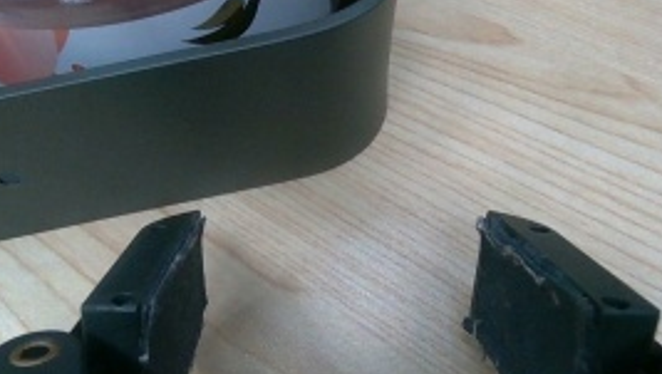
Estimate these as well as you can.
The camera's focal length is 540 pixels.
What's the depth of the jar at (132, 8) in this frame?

0.088 metres.

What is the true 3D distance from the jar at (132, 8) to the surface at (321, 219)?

0.059 metres.

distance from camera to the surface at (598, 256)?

0.119 metres.

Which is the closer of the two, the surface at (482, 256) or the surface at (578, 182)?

The surface at (482, 256).

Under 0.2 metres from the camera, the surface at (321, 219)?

Yes.

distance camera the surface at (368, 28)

0.103 metres.

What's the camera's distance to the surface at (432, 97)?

0.145 metres.

